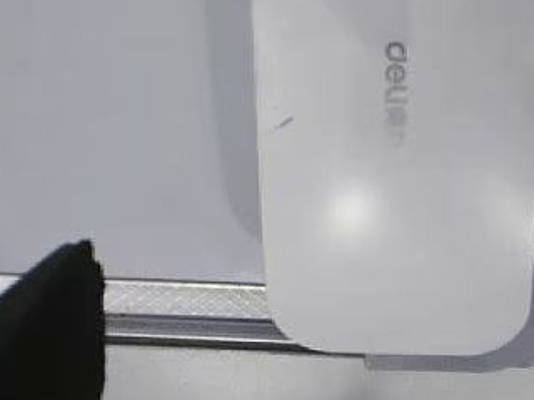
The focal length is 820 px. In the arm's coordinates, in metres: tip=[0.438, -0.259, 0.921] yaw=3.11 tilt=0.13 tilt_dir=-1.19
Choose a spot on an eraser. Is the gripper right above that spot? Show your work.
Eraser: pixel (401, 49)
Where the gripper would land: (340, 146)
Gap right in the image ≈ 0.013 m
Gap up in the image ≈ 0.021 m
Image right, in the arm's axes = (cos(yaw), sin(yaw)) = (cos(3.11), sin(3.11)) = (-1.000, 0.032)
Image up, in the arm's axes = (-sin(yaw), cos(yaw)) = (-0.032, -1.000)
Move = gap right × image right + gap up × image up = 0.013 × (-1.000, 0.032) + 0.021 × (-0.032, -1.000) = (-0.014, -0.021) m
Goal = tip + move = (0.438, -0.259) + (-0.014, -0.021) = (0.424, -0.280) m
Length of the move = √((-0.014)² + (-0.021)²) = 0.025 m
Lined up (within 0.02 m)? 0.025 ≥ 0.02, so no
